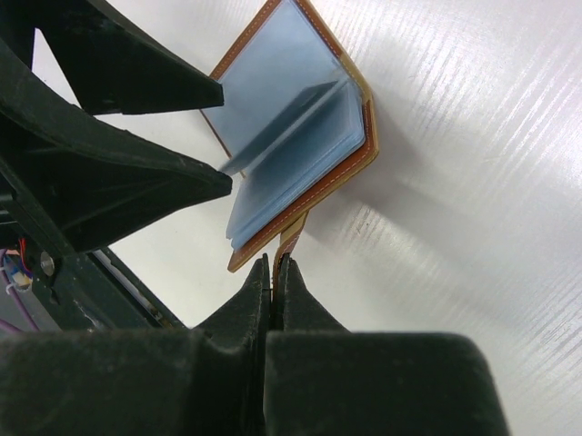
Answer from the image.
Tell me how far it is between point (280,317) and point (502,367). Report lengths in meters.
about 0.157m
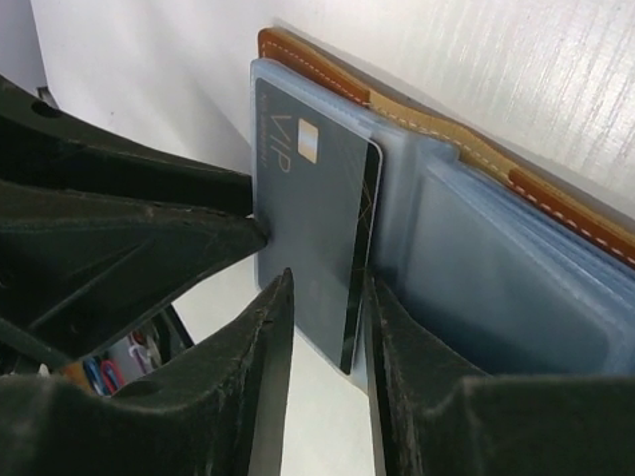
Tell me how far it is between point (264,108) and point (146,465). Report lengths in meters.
about 0.124m
